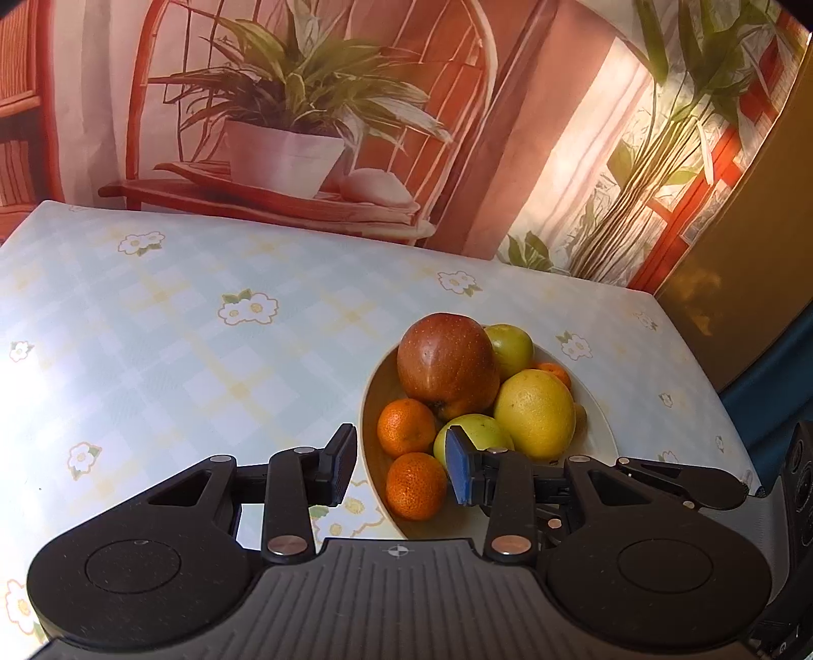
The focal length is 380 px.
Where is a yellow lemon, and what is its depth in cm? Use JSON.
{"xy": [534, 404], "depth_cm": 21.6}
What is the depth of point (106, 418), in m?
0.179
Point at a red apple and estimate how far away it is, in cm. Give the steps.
Pixel: (447, 360)
Opposite edges: (399, 377), (494, 353)
Span in pixels = √((494 - 399)² + (377 - 353)²) = 98 px
Actual span ≈ 6.0 cm
Distance = focal length · actual span / span in pixels = 380 · 6.0 / 98 = 23.3 cm
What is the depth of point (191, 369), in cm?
22.2
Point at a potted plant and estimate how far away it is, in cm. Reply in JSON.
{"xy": [298, 99], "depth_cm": 33.3}
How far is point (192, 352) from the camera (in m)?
0.230
